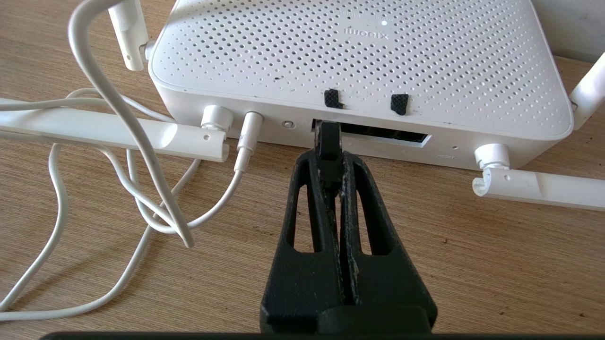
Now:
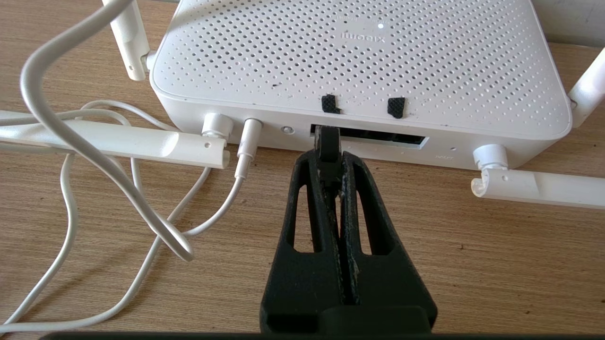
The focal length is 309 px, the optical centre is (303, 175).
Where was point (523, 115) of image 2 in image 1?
[524, 116]
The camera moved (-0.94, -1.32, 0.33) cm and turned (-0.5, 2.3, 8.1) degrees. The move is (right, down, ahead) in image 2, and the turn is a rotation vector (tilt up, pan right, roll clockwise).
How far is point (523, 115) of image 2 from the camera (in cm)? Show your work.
Same point in image 1: (524, 116)
Lens distortion: small
With the camera's turn undone = (524, 116) rotated by (0.5, -2.3, -8.1) degrees = (496, 86)
Parallax in y = 86 − 115 = -29 px
Pixels from centre = 86 − 175 = -89 px
Depth = (focal length × move down − pixels from centre × move ahead) ÷ parallax = (309 × (-1.32) − (-89) × 0.33) ÷ (-29) = (-407.88 − (-29.37)) ÷ (-29) = -378.51 ÷ (-29) = 13.1 cm
